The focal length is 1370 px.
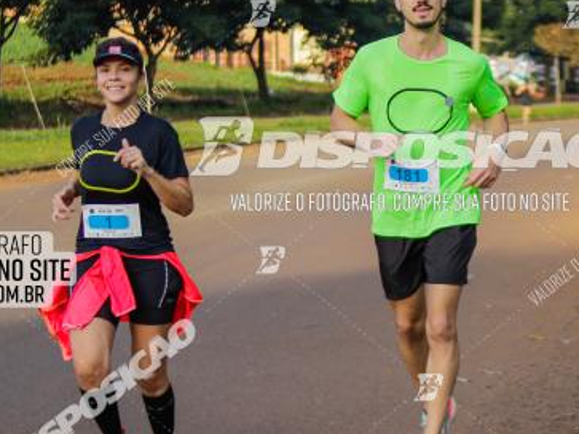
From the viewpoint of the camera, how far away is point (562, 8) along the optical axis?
227 ft

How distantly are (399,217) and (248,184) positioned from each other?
13856 mm

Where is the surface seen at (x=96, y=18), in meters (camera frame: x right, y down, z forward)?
(-5.10, -5.29, 36.95)

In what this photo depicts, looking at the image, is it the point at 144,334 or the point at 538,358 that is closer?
the point at 144,334

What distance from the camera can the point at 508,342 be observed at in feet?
28.7

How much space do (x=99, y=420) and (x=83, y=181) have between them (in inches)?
37.2

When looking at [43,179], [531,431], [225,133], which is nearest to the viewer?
[531,431]

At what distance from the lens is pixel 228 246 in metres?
12.8

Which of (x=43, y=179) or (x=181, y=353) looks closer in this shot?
(x=181, y=353)

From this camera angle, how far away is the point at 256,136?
1211 inches

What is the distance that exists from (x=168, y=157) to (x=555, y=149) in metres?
24.8

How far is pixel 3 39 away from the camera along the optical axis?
35764 mm

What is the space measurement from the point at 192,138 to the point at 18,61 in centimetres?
2205

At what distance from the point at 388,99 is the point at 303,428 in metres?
1.84

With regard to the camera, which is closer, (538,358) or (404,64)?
(404,64)

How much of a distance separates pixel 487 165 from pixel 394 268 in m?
0.59

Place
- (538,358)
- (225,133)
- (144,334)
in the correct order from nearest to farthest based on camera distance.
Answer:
(144,334), (538,358), (225,133)

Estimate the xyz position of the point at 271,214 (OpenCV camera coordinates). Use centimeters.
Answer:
(-19, -3, 1557)

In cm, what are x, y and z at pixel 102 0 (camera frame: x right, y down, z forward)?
(-493, -575, 3689)

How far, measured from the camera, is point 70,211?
5418mm

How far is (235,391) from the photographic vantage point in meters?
7.29

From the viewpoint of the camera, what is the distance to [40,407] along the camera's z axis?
22.6 ft

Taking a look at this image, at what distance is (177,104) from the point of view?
43.3 meters
